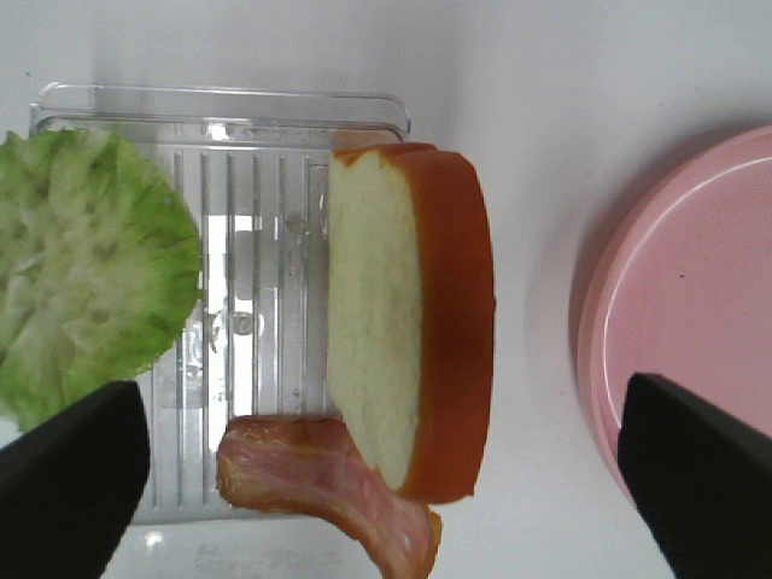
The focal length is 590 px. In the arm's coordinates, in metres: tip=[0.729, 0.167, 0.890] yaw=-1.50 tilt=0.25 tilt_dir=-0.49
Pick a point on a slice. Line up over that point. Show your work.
Slice: pixel (411, 262)
Going straight down, the gripper lands at: (341, 308)
Error right in the picture ≈ 0.011 m
Error up in the picture ≈ 0.027 m
Picture right, in the arm's axes = (cos(yaw), sin(yaw)) = (cos(-1.50), sin(-1.50)) = (0.071, -0.997)
Picture up, in the arm's axes = (-sin(yaw), cos(yaw)) = (0.997, 0.071)
Move = error right * picture right + error up * picture up = 0.011 * (0.071, -0.997) + 0.027 * (0.997, 0.071) = (0.028, -0.009) m
Goal = tip + move = (0.729, 0.167) + (0.028, -0.009) = (0.757, 0.158) m
Distance to move = sqrt(0.028^2 + (-0.009)^2) = 0.029 m
Already lined up (within 0.02 m)? 0.029 >= 0.02, so no
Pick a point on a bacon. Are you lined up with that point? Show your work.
Bacon: pixel (280, 465)
Going straight down, the gripper lands at: (341, 308)
Error right in the picture ≈ -0.022 m
Error up in the picture ≈ -0.085 m
Picture right, in the arm's axes = (cos(yaw), sin(yaw)) = (cos(-1.50), sin(-1.50)) = (0.071, -0.997)
Picture up, in the arm's axes = (-sin(yaw), cos(yaw)) = (0.997, 0.071)
Move = error right * picture right + error up * picture up = -0.022 * (0.071, -0.997) + (-0.085) * (0.997, 0.071) = (-0.086, 0.016) m
Goal = tip + move = (0.729, 0.167) + (-0.086, 0.016) = (0.643, 0.183) m
Distance to move = sqrt((-0.086)^2 + 0.016^2) = 0.087 m
Lined up (within 0.02 m)? 0.087 >= 0.02, so no
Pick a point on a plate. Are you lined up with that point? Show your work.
Plate: pixel (677, 308)
Going straight down, the gripper lands at: (341, 308)
Error right in the picture ≈ 0.170 m
Error up in the picture ≈ -0.013 m
Picture right, in the arm's axes = (cos(yaw), sin(yaw)) = (cos(-1.50), sin(-1.50)) = (0.071, -0.997)
Picture up, in the arm's axes = (-sin(yaw), cos(yaw)) = (0.997, 0.071)
Move = error right * picture right + error up * picture up = 0.170 * (0.071, -0.997) + (-0.013) * (0.997, 0.071) = (-0.001, -0.170) m
Goal = tip + move = (0.729, 0.167) + (-0.001, -0.170) = (0.728, -0.003) m
Distance to move = sqrt((-0.001)^2 + (-0.170)^2) = 0.170 m
Lined up (within 0.02 m)? 0.170 >= 0.02, so no
